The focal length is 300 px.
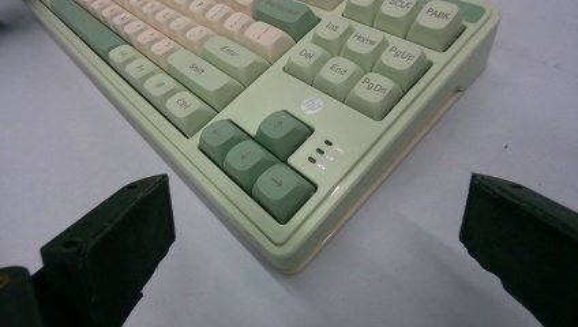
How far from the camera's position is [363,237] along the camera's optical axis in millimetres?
122

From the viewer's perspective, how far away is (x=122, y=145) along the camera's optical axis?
17.5cm

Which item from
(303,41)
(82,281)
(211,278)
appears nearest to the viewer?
(82,281)

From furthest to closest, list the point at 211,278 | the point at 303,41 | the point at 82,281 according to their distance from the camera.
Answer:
the point at 303,41
the point at 211,278
the point at 82,281

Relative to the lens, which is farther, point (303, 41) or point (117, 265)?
point (303, 41)

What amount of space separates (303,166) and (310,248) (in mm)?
31

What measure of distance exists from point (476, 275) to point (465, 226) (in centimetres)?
3.7

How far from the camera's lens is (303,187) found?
0.361 feet

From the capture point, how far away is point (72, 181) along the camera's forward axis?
166mm

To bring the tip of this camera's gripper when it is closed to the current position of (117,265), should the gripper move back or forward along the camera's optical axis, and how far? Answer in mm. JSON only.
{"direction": "back", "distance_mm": 47}

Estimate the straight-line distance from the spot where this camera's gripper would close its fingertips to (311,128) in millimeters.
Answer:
25

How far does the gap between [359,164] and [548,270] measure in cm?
6.3

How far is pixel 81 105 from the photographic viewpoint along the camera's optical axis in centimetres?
20.3

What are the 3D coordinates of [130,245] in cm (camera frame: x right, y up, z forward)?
(-3.8, -2.0, 7.0)

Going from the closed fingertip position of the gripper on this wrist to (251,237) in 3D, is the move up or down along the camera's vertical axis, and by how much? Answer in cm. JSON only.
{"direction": "down", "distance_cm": 2.1}

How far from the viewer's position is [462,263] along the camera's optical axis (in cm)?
11.0

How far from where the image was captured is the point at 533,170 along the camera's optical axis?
124mm

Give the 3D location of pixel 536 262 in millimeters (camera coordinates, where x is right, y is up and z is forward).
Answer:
(55, -22, 65)

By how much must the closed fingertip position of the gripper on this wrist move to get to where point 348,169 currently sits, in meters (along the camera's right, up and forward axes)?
(0.014, 0.004, 0.001)

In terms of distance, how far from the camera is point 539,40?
163 mm

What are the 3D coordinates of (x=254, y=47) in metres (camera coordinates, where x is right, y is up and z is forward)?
(-0.018, 0.061, 0.156)

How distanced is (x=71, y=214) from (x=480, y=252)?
0.597 feet

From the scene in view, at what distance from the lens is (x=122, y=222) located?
0.067 m

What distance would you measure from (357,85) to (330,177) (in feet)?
0.139

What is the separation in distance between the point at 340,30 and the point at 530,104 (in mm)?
99

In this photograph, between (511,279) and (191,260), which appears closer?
(511,279)

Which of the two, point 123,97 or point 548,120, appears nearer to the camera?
point 548,120
